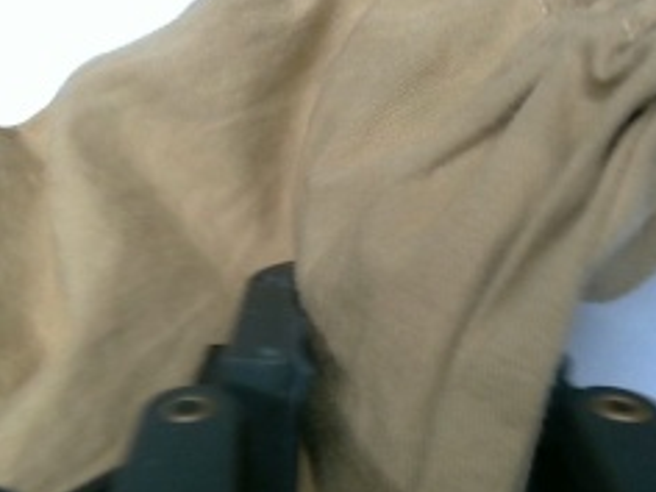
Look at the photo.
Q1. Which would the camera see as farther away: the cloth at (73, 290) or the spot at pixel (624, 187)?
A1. The cloth at (73, 290).

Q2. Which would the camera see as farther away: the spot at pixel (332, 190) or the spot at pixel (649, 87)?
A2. The spot at pixel (332, 190).

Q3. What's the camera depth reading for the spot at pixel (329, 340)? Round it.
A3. 9cm.

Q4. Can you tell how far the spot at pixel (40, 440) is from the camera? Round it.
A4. 10cm.

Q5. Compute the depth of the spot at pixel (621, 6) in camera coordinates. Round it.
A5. 9cm.

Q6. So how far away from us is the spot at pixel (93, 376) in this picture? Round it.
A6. 10cm.

